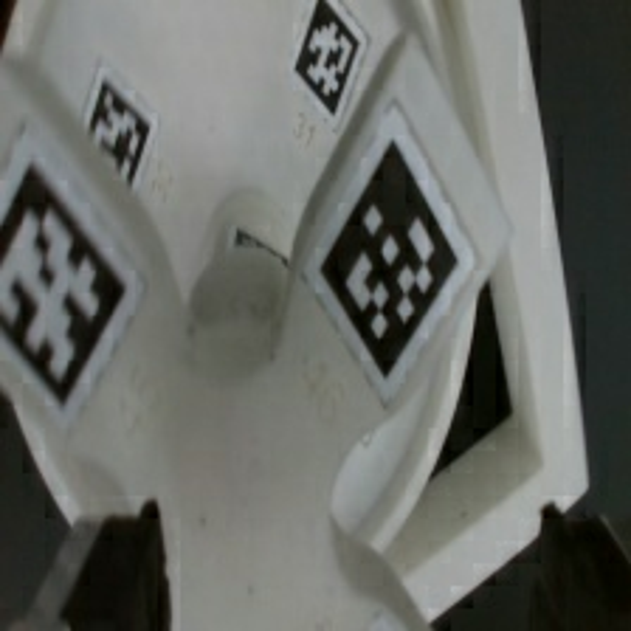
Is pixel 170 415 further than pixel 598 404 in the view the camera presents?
No

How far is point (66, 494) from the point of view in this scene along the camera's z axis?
7.88 inches

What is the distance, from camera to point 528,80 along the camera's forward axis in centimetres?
18.1

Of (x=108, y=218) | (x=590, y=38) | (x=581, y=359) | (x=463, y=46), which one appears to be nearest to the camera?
(x=108, y=218)

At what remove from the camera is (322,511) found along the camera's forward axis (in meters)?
0.10

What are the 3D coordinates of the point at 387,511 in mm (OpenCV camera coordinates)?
(35, 58, 229)

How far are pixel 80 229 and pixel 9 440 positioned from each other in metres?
0.17

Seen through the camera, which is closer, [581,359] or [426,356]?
[426,356]

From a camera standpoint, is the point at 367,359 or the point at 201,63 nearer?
the point at 367,359

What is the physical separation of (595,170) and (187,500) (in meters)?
0.22

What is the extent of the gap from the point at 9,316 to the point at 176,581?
0.04m

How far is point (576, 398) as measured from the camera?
0.21 m

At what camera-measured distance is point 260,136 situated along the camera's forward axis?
194mm

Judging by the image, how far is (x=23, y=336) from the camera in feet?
0.27

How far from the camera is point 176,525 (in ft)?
0.31

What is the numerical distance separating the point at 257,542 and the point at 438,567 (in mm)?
149

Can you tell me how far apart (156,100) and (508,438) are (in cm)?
19.5

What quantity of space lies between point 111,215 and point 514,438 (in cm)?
21.2

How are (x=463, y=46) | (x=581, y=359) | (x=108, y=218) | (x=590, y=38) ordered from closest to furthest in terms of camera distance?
1. (x=108, y=218)
2. (x=463, y=46)
3. (x=590, y=38)
4. (x=581, y=359)

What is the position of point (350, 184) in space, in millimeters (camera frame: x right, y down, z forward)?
(6, -14, 84)

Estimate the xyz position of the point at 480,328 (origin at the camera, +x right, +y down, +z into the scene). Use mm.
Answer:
(82, 5, 229)

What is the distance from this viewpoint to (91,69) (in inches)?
7.10

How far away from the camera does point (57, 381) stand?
0.09 m
